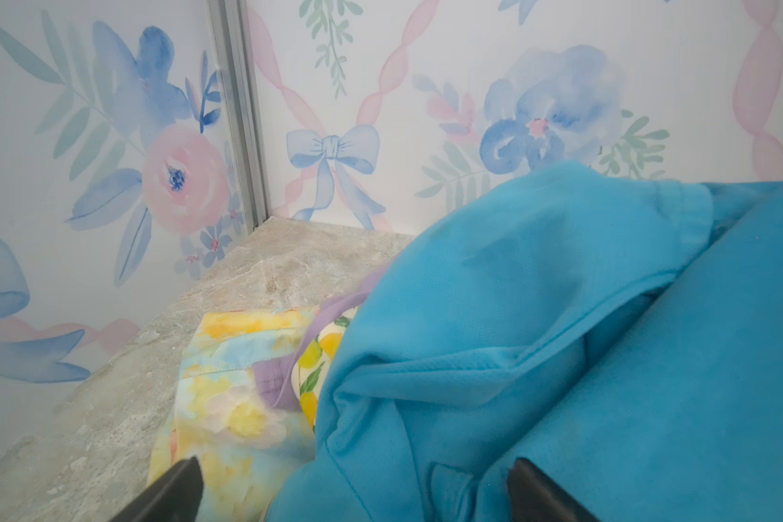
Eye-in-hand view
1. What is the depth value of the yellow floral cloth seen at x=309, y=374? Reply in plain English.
The camera is 18.2 cm from the yellow floral cloth seen at x=309, y=374.
